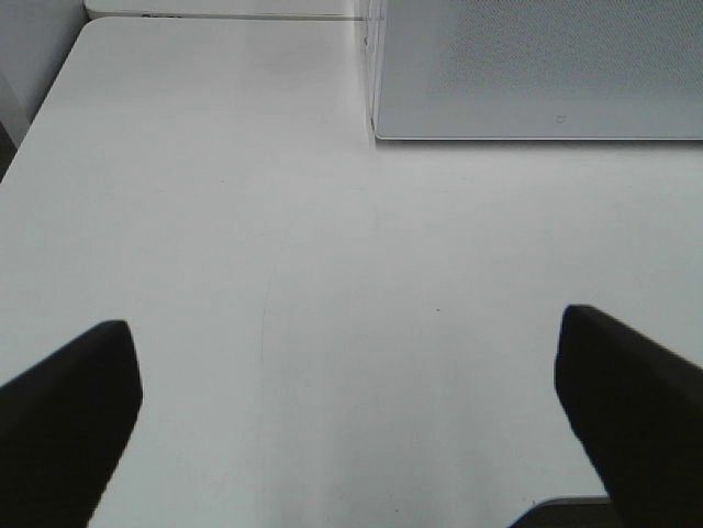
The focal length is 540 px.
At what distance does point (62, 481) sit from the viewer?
0.091 meters

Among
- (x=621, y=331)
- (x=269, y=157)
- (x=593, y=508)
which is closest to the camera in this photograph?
(x=621, y=331)

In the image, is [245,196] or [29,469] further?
[245,196]

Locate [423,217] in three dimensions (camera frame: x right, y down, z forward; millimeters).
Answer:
(68, -21, 495)

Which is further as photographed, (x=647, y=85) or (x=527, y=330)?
(x=647, y=85)

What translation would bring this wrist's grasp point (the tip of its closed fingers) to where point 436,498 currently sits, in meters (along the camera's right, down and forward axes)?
(0.054, 0.128, 0.217)

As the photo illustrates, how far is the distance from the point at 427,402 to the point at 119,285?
0.259 meters

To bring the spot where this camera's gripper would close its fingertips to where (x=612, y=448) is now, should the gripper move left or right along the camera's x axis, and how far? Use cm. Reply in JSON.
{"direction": "right", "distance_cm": 5.0}

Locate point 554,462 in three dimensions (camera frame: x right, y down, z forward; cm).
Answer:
(13.3, 14.4, 35.4)

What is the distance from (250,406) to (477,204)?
0.894 feet

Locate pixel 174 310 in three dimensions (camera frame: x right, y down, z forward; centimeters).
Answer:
(-13.7, 5.5, 42.4)

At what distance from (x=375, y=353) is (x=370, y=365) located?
0.41 inches

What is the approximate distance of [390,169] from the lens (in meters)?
0.537

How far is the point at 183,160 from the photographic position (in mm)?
541

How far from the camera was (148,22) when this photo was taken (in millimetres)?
719

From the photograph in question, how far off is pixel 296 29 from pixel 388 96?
26.8cm

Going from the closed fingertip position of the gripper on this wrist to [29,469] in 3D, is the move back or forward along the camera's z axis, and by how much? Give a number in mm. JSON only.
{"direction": "back", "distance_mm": 39}

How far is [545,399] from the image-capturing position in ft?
1.253

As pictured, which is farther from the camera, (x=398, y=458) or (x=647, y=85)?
(x=647, y=85)

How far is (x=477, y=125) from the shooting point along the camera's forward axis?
0.543 m

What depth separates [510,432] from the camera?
366 mm

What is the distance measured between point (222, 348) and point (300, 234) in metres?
0.124

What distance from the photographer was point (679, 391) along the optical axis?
84 millimetres

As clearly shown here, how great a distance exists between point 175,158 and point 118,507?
1.060 feet

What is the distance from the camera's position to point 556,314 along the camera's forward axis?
429mm

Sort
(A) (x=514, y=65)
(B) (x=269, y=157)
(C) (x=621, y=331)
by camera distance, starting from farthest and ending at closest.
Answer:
(B) (x=269, y=157) > (A) (x=514, y=65) > (C) (x=621, y=331)

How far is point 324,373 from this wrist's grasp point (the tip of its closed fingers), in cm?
27.9
